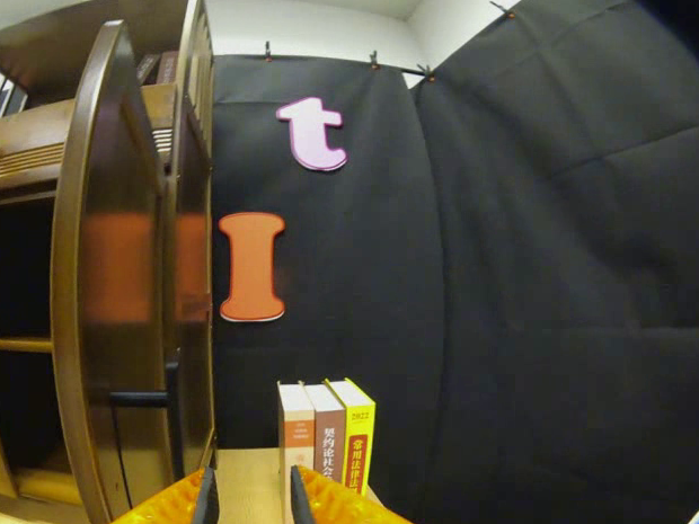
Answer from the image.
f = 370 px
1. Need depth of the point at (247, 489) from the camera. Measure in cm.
It's roughly 60.0 cm from the lens.
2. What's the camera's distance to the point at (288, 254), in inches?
Somewhere near 39.4 in.
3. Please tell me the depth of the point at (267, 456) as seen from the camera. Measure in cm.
I'd say 79.4 cm.
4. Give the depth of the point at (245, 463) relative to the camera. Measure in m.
0.740 m.
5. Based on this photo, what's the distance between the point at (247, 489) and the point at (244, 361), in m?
Around 0.409 m.
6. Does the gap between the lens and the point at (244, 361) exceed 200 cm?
no
